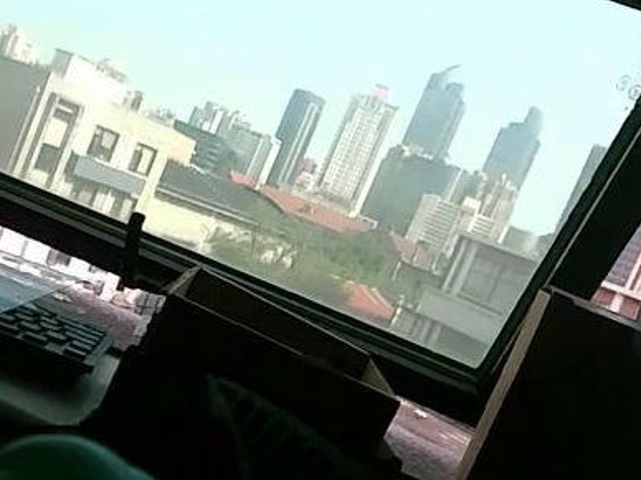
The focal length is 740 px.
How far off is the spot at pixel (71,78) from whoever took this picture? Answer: 91.0 cm
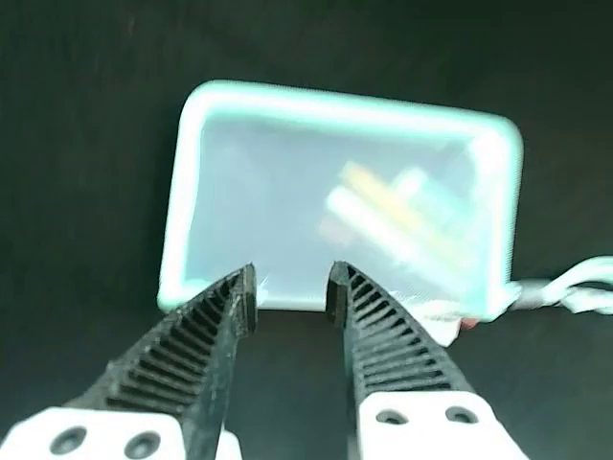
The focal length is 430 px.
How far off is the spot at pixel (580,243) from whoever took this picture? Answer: 26.3 cm
